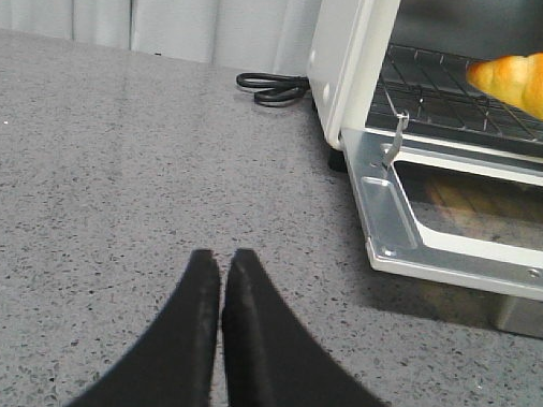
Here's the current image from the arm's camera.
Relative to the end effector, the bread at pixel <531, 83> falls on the right.
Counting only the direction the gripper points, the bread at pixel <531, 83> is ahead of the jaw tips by 263 mm.
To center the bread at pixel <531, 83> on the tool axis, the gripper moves 218 mm right and 23 mm down.
